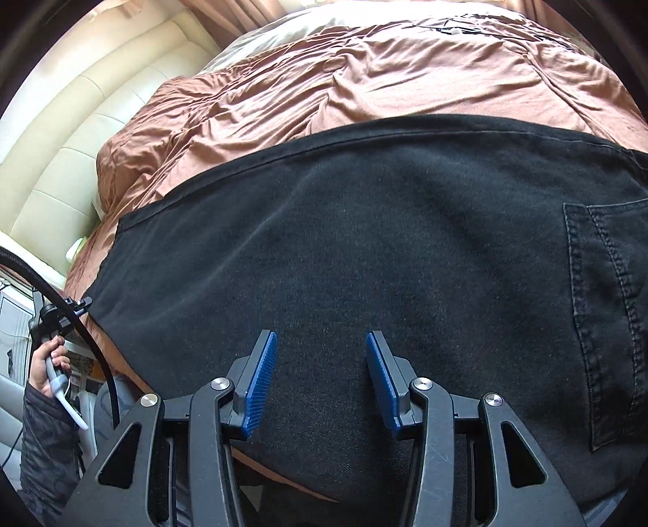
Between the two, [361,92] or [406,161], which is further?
[361,92]

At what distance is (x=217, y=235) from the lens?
0.723 ft

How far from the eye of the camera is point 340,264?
159 millimetres

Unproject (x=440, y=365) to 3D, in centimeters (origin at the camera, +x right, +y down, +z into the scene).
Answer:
(6.0, 4.4, 11.3)

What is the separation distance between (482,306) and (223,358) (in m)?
0.159

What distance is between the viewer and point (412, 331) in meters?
0.127

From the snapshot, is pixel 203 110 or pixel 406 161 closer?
pixel 406 161

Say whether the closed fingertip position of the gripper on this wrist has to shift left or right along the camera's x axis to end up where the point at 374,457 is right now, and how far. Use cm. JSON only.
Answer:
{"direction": "right", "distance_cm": 2.6}

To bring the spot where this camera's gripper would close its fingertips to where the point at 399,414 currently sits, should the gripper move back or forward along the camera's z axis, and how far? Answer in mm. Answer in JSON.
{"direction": "back", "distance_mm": 59}

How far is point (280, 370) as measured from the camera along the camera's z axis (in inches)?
5.46

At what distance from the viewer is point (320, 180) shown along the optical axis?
19.9cm

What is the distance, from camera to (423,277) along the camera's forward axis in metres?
0.136

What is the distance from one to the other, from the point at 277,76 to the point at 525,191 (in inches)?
23.48

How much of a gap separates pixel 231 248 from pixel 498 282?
19.6 centimetres

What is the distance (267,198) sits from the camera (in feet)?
0.707

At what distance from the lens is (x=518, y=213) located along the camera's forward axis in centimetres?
12.5

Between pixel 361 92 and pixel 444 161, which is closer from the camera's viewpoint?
pixel 444 161

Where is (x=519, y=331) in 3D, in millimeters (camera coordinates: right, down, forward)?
(106, 29, 104)

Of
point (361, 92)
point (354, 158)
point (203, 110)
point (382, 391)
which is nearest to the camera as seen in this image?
point (382, 391)

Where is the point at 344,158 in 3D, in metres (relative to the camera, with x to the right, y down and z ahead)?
(0.021, -0.102, 0.201)

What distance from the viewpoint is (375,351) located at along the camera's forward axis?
103 millimetres

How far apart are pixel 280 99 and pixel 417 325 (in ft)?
1.569

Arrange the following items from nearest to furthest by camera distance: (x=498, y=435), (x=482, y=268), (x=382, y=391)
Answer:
(x=498, y=435), (x=382, y=391), (x=482, y=268)

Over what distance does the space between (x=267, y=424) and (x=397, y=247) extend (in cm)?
12.8

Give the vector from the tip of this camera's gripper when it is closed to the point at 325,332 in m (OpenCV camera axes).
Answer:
(0.002, -0.006, 0.015)

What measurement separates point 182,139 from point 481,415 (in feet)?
2.377

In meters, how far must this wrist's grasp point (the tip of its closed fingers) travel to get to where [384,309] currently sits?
0.041
